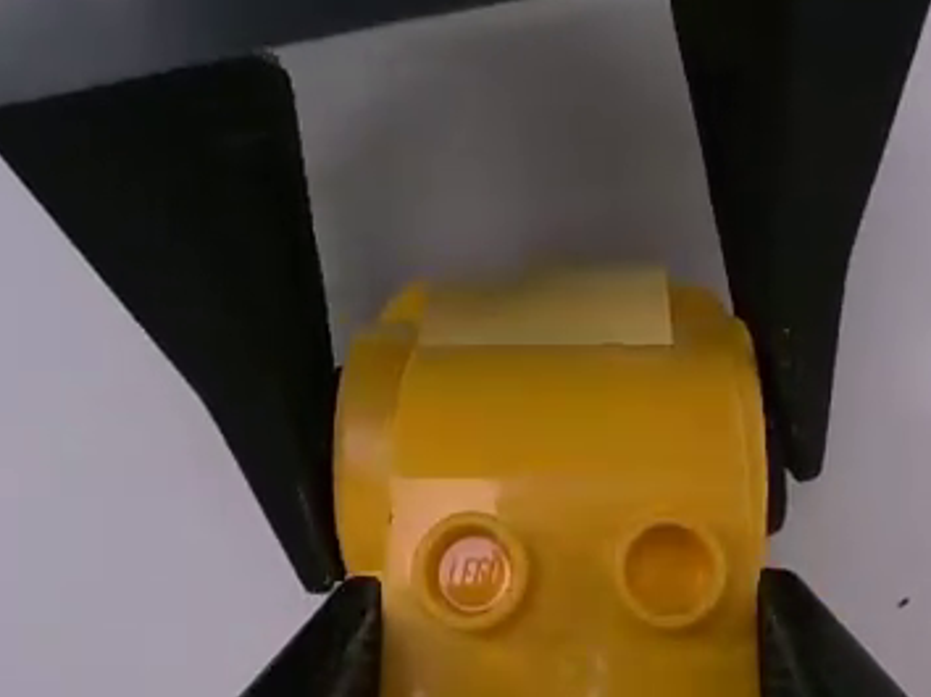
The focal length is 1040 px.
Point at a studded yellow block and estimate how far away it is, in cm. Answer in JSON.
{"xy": [550, 435], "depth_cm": 9.1}
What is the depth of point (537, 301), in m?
0.112
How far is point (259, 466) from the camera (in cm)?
12.1
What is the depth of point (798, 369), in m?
0.124
